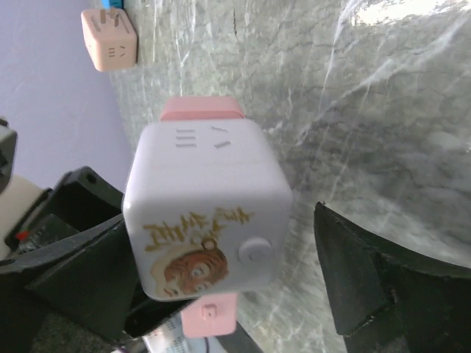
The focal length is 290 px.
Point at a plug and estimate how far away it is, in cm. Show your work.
Pixel: (110, 36)
Edges: (85, 41), (136, 35)
Span in the image = sqrt((136 - 85)^2 + (41 - 35)^2) = 51 px
Actual span ≈ 7.0 cm
Distance = focal length * actual span / span in the image = 290 * 7.0 / 51 = 39.8 cm
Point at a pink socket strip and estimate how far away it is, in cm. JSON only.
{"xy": [211, 316], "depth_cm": 22.8}
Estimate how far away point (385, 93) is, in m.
0.132
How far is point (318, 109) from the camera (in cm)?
16.9
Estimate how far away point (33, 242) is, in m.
0.142
